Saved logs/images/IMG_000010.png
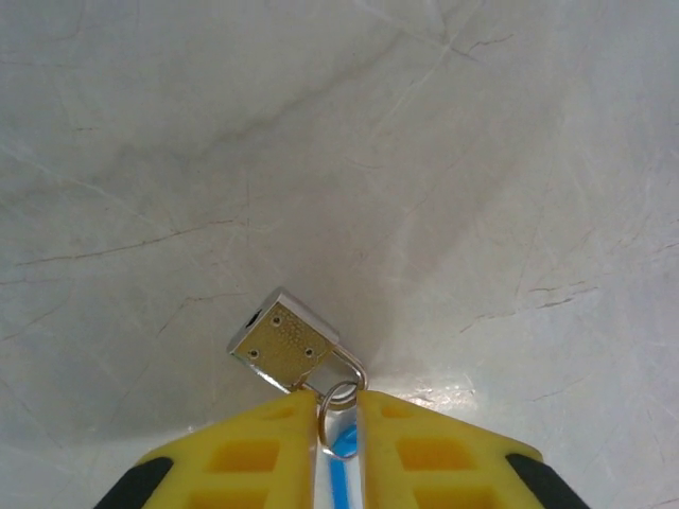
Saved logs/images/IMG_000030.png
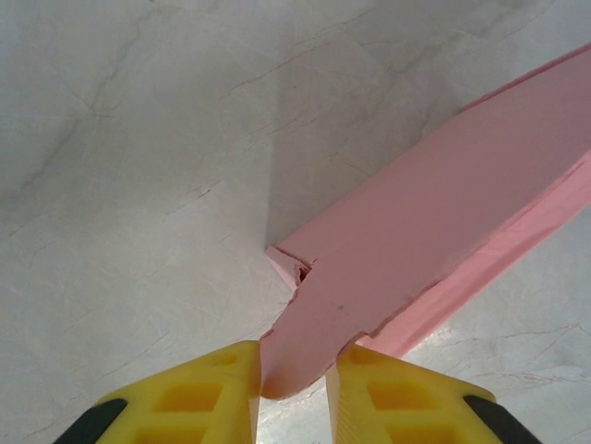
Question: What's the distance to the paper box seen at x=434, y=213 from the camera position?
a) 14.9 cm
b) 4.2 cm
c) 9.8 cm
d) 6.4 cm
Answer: c)

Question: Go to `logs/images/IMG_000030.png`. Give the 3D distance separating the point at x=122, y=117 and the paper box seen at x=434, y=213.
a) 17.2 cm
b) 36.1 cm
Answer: a)

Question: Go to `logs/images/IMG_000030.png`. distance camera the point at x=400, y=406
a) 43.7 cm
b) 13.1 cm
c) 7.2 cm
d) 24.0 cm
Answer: c)

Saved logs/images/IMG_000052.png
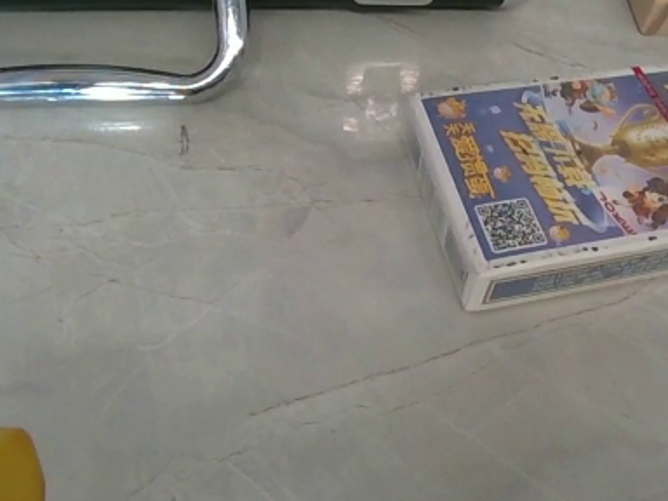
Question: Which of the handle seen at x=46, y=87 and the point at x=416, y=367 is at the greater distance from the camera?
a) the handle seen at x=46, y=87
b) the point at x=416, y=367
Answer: a)

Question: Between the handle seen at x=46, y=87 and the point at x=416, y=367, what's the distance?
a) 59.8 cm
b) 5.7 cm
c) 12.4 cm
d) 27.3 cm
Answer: c)

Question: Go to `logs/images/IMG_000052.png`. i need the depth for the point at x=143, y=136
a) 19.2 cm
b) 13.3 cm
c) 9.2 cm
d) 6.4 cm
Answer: a)

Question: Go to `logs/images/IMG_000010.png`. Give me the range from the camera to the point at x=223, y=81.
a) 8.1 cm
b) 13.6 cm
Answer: a)

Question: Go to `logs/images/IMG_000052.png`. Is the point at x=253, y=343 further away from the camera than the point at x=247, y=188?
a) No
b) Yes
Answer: a)

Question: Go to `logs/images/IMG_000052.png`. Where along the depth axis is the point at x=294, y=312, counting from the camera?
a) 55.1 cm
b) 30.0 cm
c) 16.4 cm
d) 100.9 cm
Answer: c)

